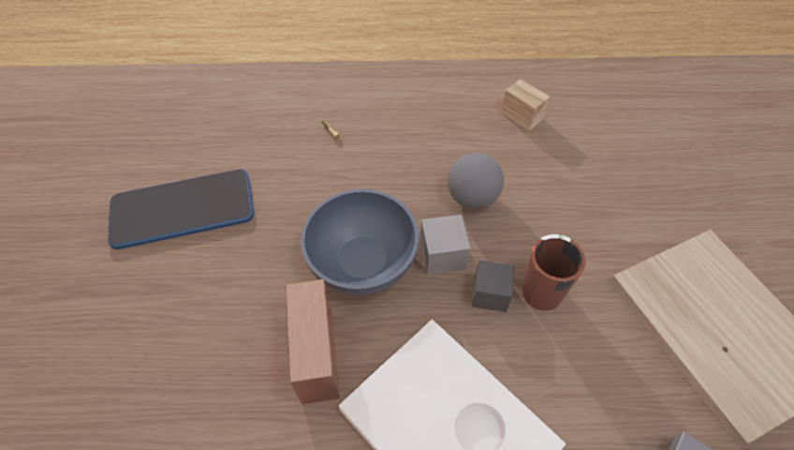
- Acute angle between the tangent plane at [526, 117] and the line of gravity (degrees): 0°
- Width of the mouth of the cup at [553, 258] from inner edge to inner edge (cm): 4 cm
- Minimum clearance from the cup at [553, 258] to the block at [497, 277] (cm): 1 cm
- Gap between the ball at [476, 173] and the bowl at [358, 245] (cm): 5 cm
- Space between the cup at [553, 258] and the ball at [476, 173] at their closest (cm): 8 cm
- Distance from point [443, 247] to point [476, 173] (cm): 8 cm
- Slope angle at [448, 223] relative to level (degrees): 0°
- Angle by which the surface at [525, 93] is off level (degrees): 0°
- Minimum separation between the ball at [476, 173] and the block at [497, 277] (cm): 7 cm
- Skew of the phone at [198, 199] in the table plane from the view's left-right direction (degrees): 14°
